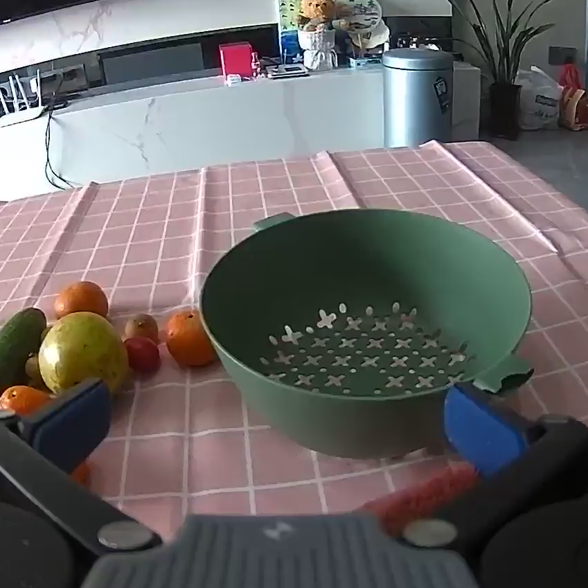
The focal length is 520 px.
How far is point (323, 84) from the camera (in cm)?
181.4
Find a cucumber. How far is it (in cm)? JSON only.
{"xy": [19, 337], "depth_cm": 36.7}
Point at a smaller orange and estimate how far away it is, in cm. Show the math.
Location: (189, 343)
Edge pixels: (176, 312), (198, 366)
Size in the image = √((198 - 176)² + (366 - 312)²) = 58 px
Actual size ≈ 4.1 cm
Distance = focal length · actual size / size in the image = 520 · 4.1 / 58 = 36.8 cm
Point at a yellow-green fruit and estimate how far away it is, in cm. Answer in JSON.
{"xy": [81, 346], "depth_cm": 30.9}
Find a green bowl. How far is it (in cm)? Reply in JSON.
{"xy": [343, 321], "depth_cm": 39.7}
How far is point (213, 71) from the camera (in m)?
1.99
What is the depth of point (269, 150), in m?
1.91
